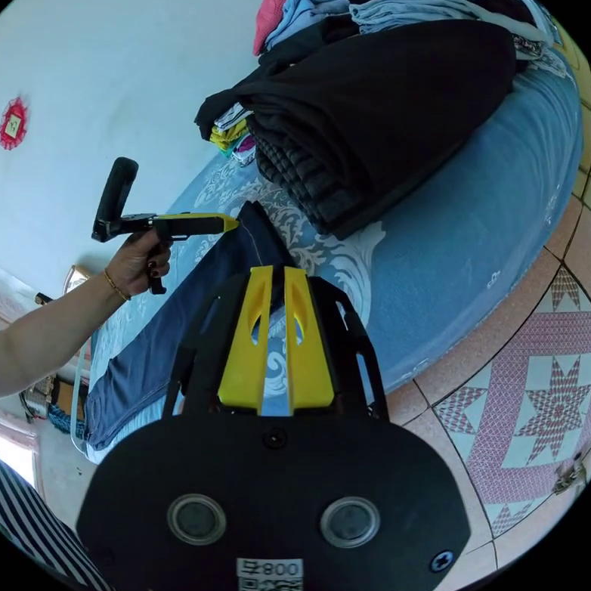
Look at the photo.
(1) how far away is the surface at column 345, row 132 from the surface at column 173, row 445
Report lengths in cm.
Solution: 20 cm
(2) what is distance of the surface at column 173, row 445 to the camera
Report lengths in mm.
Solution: 42 mm
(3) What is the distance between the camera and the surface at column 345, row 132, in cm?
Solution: 13 cm
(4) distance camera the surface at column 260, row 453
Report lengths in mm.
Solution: 45 mm
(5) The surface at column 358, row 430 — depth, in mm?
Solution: 51 mm
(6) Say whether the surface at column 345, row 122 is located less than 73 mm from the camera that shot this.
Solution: nope
